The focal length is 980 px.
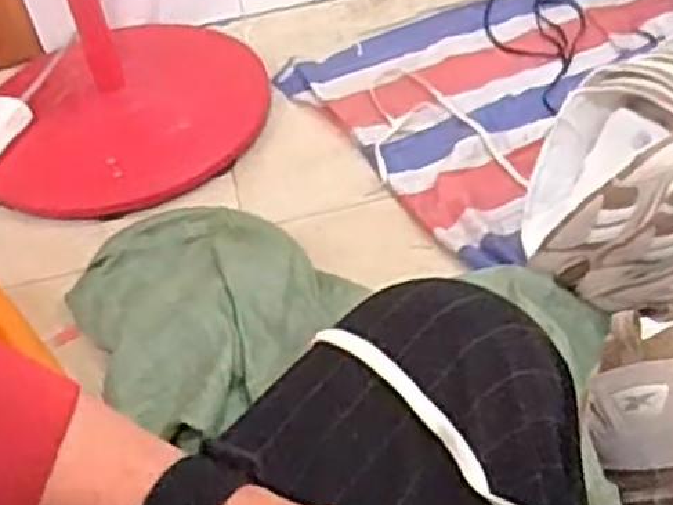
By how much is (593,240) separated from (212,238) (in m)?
0.468

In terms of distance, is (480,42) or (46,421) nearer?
(46,421)

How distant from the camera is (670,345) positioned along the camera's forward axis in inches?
21.28

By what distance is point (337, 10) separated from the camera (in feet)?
5.368

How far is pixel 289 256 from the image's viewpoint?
3.721ft

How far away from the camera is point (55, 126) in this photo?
4.632 feet

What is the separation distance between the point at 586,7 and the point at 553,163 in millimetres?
503

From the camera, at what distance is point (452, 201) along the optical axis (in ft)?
3.875

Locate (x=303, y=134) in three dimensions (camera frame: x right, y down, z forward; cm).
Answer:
(-4.2, -15.9, 132.2)

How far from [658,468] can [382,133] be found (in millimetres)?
819

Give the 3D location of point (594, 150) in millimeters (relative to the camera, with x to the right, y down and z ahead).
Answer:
(284, -112, 1051)

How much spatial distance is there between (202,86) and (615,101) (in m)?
0.650

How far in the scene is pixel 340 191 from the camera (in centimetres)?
123.9

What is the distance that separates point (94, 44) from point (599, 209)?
0.837 m

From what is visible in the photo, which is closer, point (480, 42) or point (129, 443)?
point (129, 443)

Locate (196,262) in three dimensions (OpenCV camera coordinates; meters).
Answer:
(-0.160, 0.011, 1.153)

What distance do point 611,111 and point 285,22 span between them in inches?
29.42

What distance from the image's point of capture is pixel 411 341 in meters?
0.457

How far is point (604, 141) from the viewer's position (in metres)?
1.048

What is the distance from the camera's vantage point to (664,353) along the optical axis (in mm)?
541
